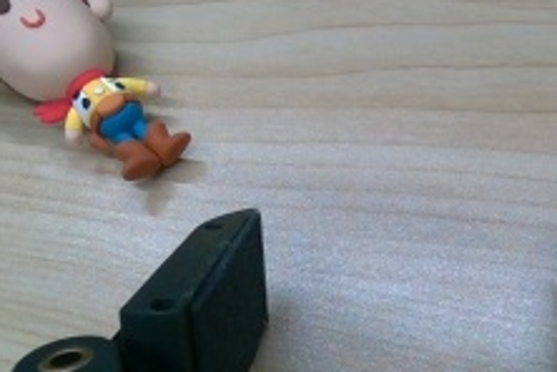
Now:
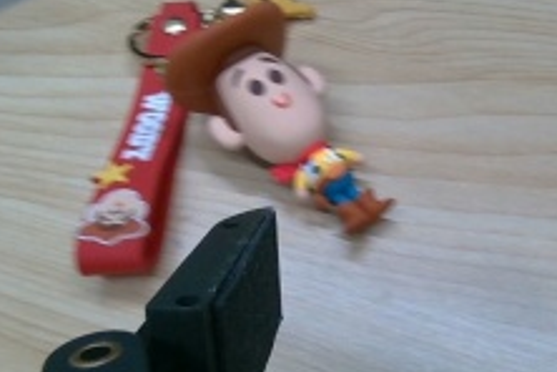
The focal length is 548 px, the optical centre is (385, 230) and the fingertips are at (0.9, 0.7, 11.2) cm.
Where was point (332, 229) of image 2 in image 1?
[120, 177]
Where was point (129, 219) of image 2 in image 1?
out of view
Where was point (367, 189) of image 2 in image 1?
[158, 124]
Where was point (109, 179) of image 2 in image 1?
out of view
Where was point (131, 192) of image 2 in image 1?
out of view
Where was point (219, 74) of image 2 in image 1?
out of view
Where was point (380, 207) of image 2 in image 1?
[171, 143]
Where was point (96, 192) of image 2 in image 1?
out of view
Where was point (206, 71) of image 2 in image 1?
out of view
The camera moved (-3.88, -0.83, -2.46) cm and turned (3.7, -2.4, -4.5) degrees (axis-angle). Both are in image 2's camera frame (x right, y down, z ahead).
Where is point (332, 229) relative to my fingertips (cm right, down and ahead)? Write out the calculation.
Match in image 1: (120, 177)
Lens distortion: small
Corrected for the turn = (120, 177) rotated by (-3.7, 2.4, 4.5) degrees = (153, 194)
Disparity in x = 153 − 332 = -179 px
Pixels from centre = 153 − 385 = -232 px
Depth = (focal length × move right − pixels from centre × move ahead) ÷ disparity = (548 × (-3.88) − (-232) × (-2.46)) ÷ (-179) = (-2126.24 − 570.72) ÷ (-179) = -2696.96 ÷ (-179) = 15.1 cm
Right of the camera = (x − centre x) × depth ÷ focal length = (332 − 385) × 15.1 ÷ 548 = -1.5 cm
Down from the camera = (y − centre y) × depth ÷ focal length = (229 − 230) × 15.1 ÷ 548 = 0.0 cm
From the fingertips = (right, down, depth) − fingertips = (-1.5, 0.0, 15.1) − (0.9, 0.7, 11.2) = (-2.4, -0.7, 3.9) cm
Between the fingers? no
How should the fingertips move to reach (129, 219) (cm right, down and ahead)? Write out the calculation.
Match in image 1: out of view, so can't triangulate
Depth ≈ 13.5 cm
Right of the camera = (x − centre x) × depth ÷ focal length = (129 − 385) × 13.5 ÷ 548 = -6.3 cm
Down from the camera = (y − centre y) × depth ÷ focal length = (219 − 230) × 13.5 ÷ 548 = -0.3 cm
From the fingertips = (right, down, depth) − fingertips = (-6.3, -0.3, 13.5) − (0.9, 0.7, 11.2) = (-7.2, -1.0, 2.3) cm
Between the fingers? no
